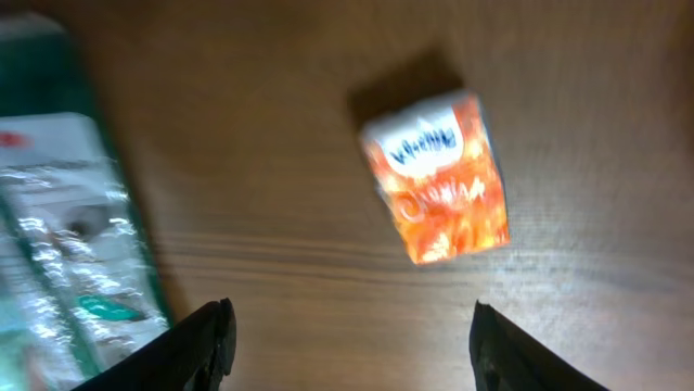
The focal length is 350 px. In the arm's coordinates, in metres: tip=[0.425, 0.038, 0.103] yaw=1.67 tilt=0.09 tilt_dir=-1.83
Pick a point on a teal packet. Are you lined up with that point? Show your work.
Teal packet: pixel (71, 217)
Where the gripper would land: (361, 182)
Offset right in the image ≈ -0.168 m
Offset up in the image ≈ -0.023 m
Image right, in the arm's axes = (cos(yaw), sin(yaw)) = (cos(1.67), sin(1.67)) = (-0.099, 0.995)
Image up, in the arm's axes = (-sin(yaw), cos(yaw)) = (-0.995, -0.099)
Move = offset right × image right + offset up × image up = -0.168 × (-0.099, 0.995) + (-0.023) × (-0.995, -0.099) = (0.040, -0.165) m
Target = tip + move = (0.425, 0.038) + (0.040, -0.165) = (0.465, -0.127) m
Length of the move = √(0.040² + (-0.165)²) = 0.170 m
Lined up (within 0.02 m)? 0.170 ≥ 0.02, so no
